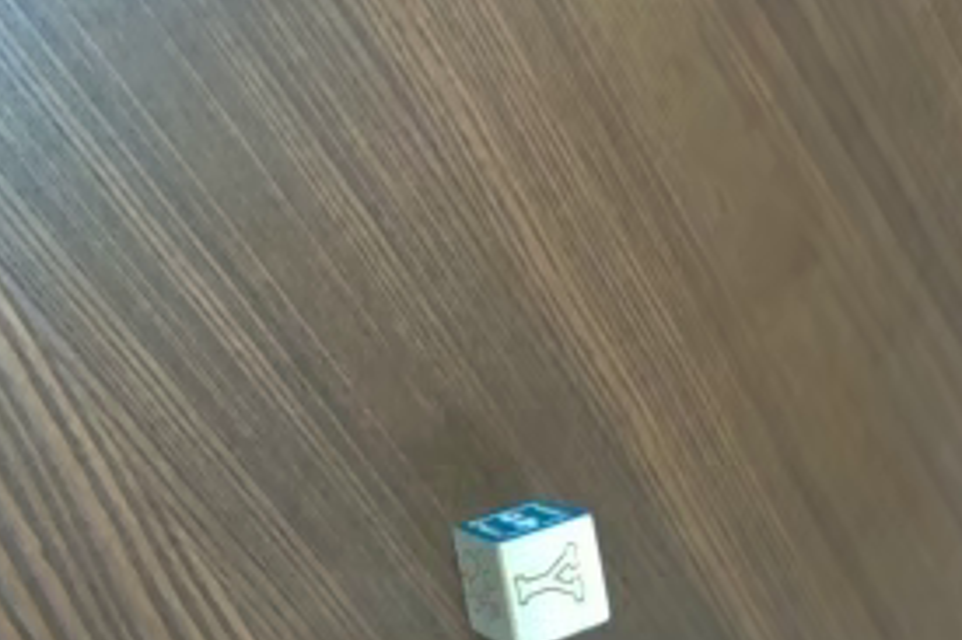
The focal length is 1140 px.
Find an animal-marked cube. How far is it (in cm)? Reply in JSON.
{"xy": [536, 592], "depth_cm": 29.8}
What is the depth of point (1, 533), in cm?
27.0
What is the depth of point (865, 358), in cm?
39.0
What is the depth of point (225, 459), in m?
0.294
